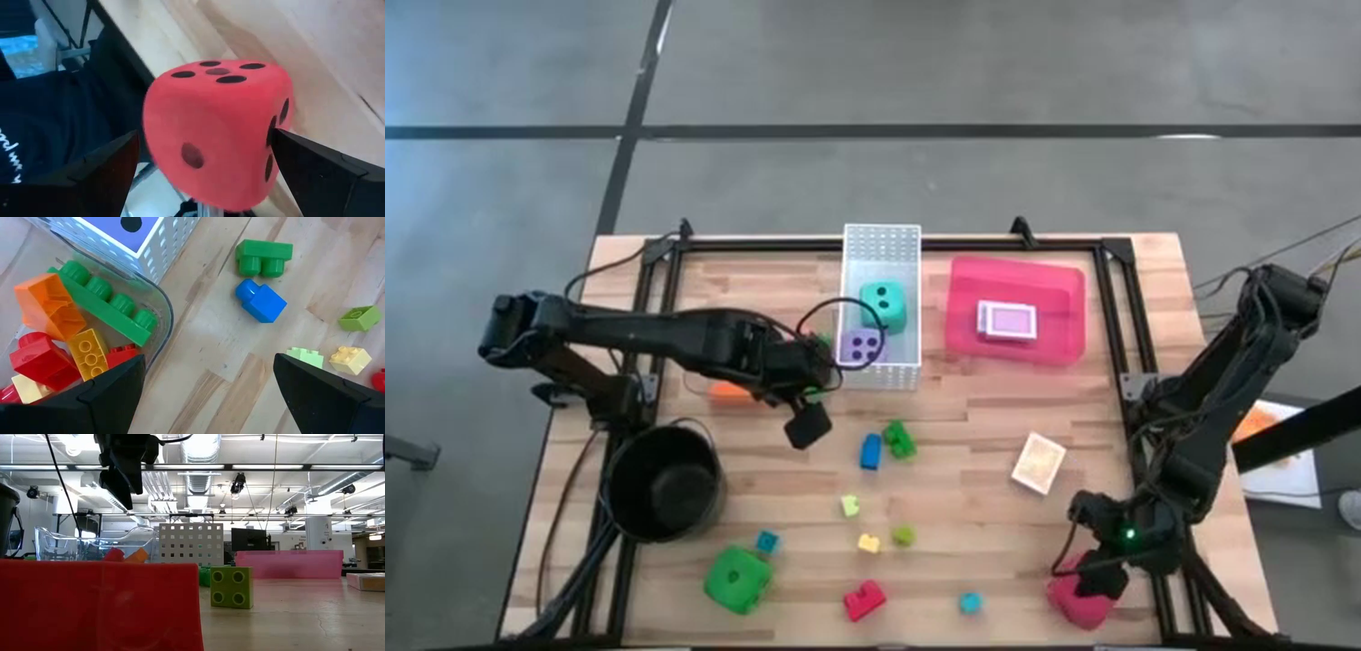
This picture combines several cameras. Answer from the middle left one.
(1) State the gripper-frame displacement from the fingertips to the blue brick seen at (x=260, y=301).
Solution: Travel 6.9 centimeters right, 0.5 centimeters up and 13.5 centimeters forward.
(2) How far away does the green brick seen at (x=262, y=258) sit from the point where this was shot?
Solution: 24.0 centimeters or so.
(3) Determine the lateral and vertical displacement of the end effector required to align it with the green brick seen at (x=262, y=258) in the gripper frame.
Solution: Just 7.4 centimeters right and 5.4 centimeters up.
